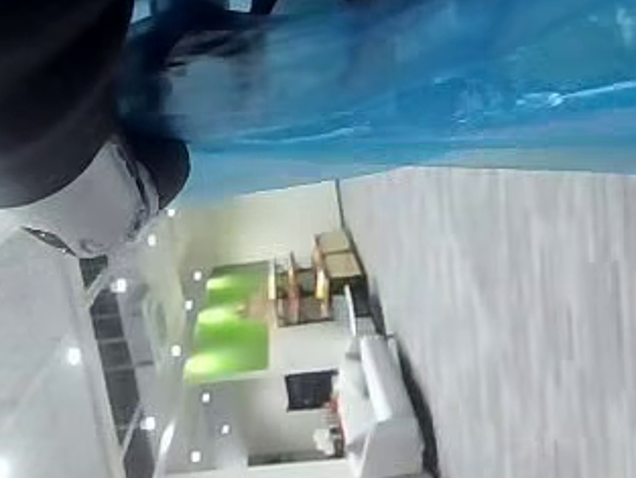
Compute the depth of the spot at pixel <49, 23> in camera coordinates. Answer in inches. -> 2.3
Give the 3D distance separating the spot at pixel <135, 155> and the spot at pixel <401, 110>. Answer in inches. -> 1.8
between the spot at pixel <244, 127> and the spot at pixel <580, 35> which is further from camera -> spot at pixel <244, 127>
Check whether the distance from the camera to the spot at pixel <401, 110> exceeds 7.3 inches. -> no
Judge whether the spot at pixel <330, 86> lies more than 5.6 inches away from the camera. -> no
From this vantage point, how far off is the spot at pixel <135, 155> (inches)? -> 4.0
